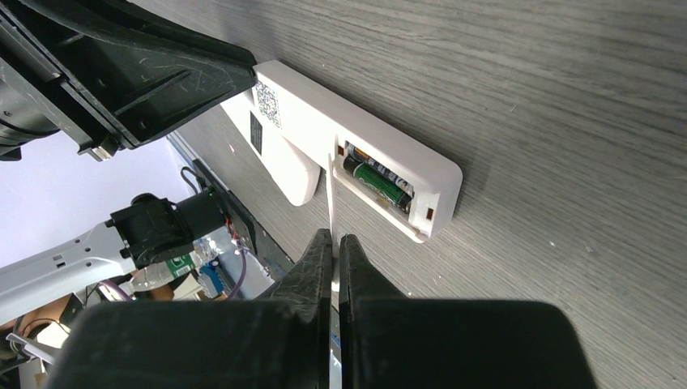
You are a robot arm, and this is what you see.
### depth from camera for the point at [62, 81]
Measure in centimeters.
17.9

### Which is nearer to us in this shot, the point at [320, 244] or the point at [132, 210]?
point at [320, 244]

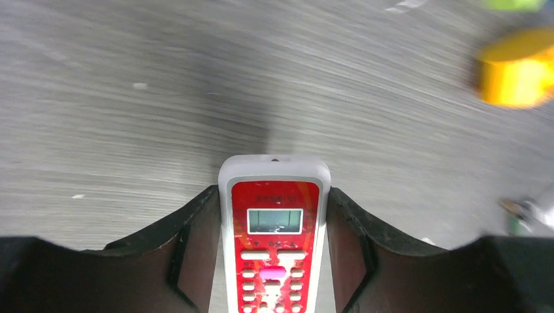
### depth from camera for the point at [298, 43]
Measure in centimeters.
15.7

### Which is nearer to us in this shot, the point at [338, 259] or the point at [437, 197]?
point at [338, 259]

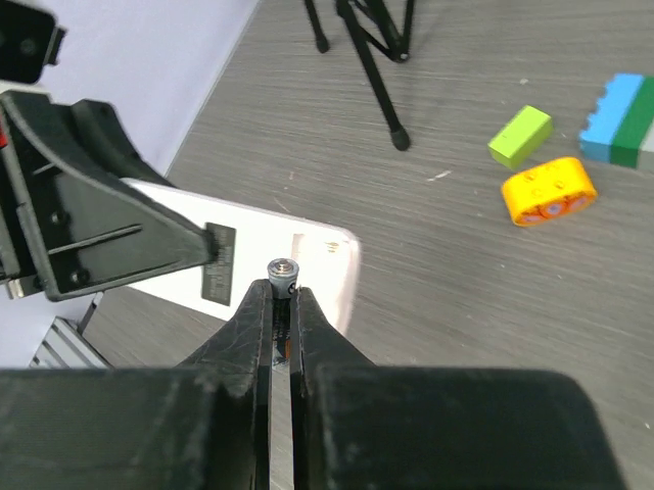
### depth from camera for the point at [428, 343]
Measure in centimeters.
40.4

### Which is nearer to us in this shot, the point at [539, 306] or the point at [573, 37]?
point at [539, 306]

